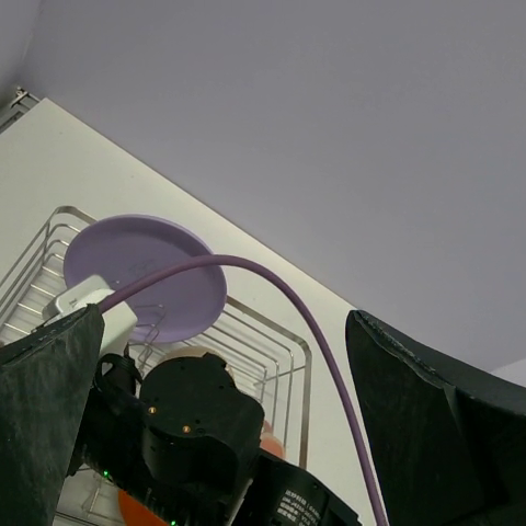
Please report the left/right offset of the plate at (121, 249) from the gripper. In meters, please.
0.138 meters left
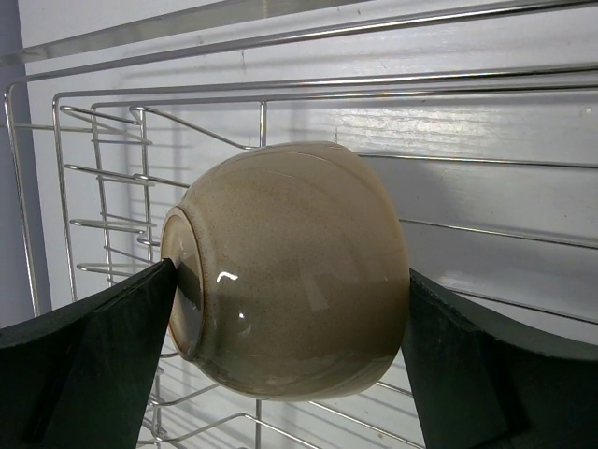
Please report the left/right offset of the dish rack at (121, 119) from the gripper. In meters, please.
0.145 meters left
